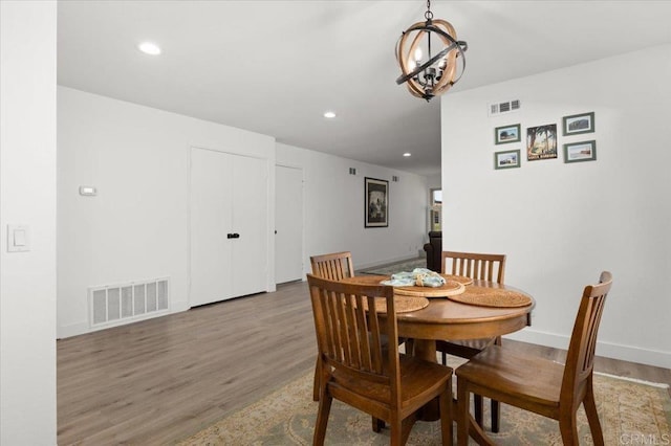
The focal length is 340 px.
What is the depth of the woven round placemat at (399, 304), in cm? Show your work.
Edge pixels: (363, 303), (429, 303)
Real size ≈ 31.0 cm
Size in pixels = 429 − 363 = 66 px
Distance from the camera = focal length × real size ÷ size in pixels = 340 × 31.0 ÷ 66 = 159.7 cm
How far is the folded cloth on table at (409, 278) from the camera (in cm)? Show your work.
Edge pixels: (382, 282), (446, 282)
Real size ≈ 38.2 cm
Size in pixels = 446 − 382 = 64 px
Distance from the camera = focal length × real size ÷ size in pixels = 340 × 38.2 ÷ 64 = 202.9 cm
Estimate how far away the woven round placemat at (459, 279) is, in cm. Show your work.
Edge pixels: (441, 274), (472, 283)
Real size ≈ 22.0 cm
Size in pixels = √((472 − 441)² + (283 − 274)²) = 32 px
Distance from the camera = focal length × real size ÷ size in pixels = 340 × 22.0 ÷ 32 = 233.8 cm
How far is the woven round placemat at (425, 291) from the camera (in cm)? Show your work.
Edge pixels: (396, 294), (463, 284)
Real size ≈ 36.5 cm
Size in pixels = √((463 − 396)² + (294 − 284)²) = 68 px
Distance from the camera = focal length × real size ÷ size in pixels = 340 × 36.5 ÷ 68 = 182.5 cm
